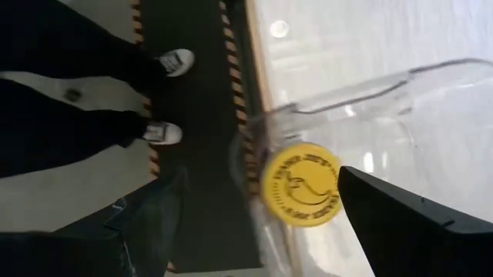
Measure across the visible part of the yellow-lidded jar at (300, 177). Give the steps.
Physical span: about 5.0 cm
Opposite edges: (299, 143), (302, 227)
Apparent span = sqrt((302 - 299)^2 + (227 - 143)^2) = 84 px
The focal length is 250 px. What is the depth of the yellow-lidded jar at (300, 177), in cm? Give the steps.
Depth = focal length * physical span / apparent span = 250 * 5.0 / 84 = 14.9 cm
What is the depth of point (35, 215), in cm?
129.4
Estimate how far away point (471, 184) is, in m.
0.236
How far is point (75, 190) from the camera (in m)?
1.262
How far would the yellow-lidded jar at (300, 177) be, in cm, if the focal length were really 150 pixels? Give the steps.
Depth = focal length * physical span / apparent span = 150 * 5.0 / 84 = 8.9 cm
